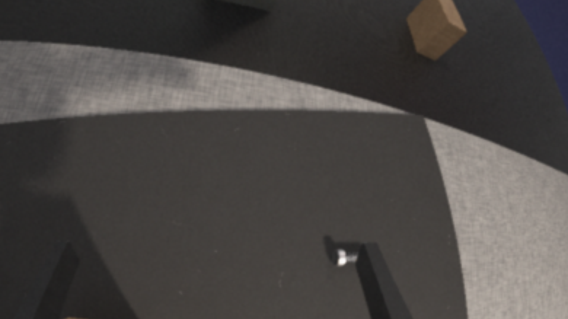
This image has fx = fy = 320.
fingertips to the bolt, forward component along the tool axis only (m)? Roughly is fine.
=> 0.05 meters
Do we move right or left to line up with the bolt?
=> right
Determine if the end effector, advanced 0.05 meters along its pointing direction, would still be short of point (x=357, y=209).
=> yes
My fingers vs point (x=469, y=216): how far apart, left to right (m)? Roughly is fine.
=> 0.23 meters right
